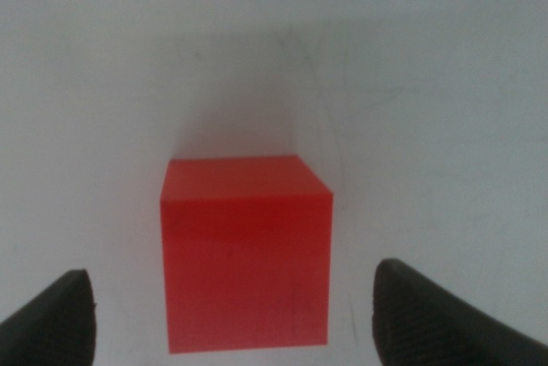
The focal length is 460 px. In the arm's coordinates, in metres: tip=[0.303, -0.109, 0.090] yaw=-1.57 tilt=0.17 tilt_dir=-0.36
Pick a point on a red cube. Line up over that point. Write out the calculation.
Red cube: at (244, 255)
Where the gripper would land: (238, 277)
Gap right in the picture ≈ 0.002 m
Gap up in the picture ≈ 0.006 m
Picture right, in the arm's axes = (cos(yaw), sin(yaw)) = (cos(-1.57), sin(-1.57)) = (0.001, -1.000)
Picture up, in the arm's axes = (-sin(yaw), cos(yaw)) = (1.000, 0.001)
Move = gap right × picture right + gap up × picture up = 0.002 × (0.001, -1.000) + 0.006 × (1.000, 0.001) = (0.006, -0.002) m
New position = tip + move = (0.303, -0.109) + (0.006, -0.002) = (0.309, -0.111) m
Distance to move = √(0.006² + (-0.002)²) = 0.006 m
Already lined up (within 0.02 m)? 0.006 < 0.02, so yes
